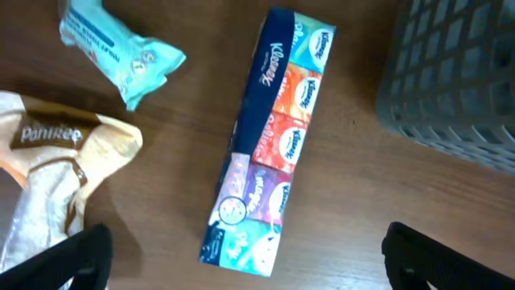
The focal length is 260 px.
Operator: Suppose the teal packet at x=117, y=52 gets flicked horizontally so it crosses the whole picture before leaving. Does it go right or left? Answer in JSON.
Robot: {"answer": "right"}
Operator: Which side of centre would the teal packet at x=117, y=52 appear on in a copy of this photo wrongly mirrored left-to-right once, right or left? Answer in JSON.
Robot: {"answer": "right"}
